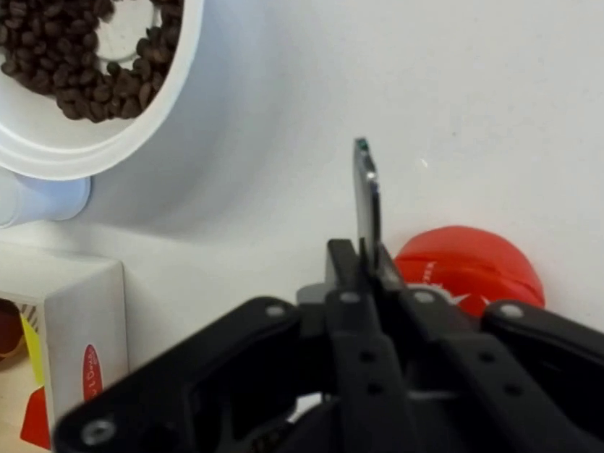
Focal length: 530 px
Input: I'd like to know the distance between the small white cup at 40,197 and the spot at 126,150. Tell me briefly.
Output: ~7.7 centimeters
Input: What's the depth of the spot at 270,38 in this frame? Tell me briefly.
Output: Roughly 24.0 centimeters.
Input: Tell me which of the spot at 98,179 and the spot at 126,150 sits nearer to the lens. Tell me briefly.
Output: The spot at 126,150.
Input: farther from camera: the small white cup at 40,197 or the spot at 487,358? Tell me briefly.
Output: It would be the small white cup at 40,197.
Input: Can you tell how far the spot at 98,92 is from the camera? Tell me briefly.
Output: Depth: 25.5 centimeters.
Input: I need to know: is the spot at 281,224 over 10 centimeters from the camera? True or false?
Output: true
Input: For the log: distance between the spot at 281,224 and the spot at 98,179? Tell me briefly.
Output: ~10.7 centimeters
Input: Distance of the spot at 152,270 from the lens? Tell me briefly.
Output: It's 29.0 centimeters away.
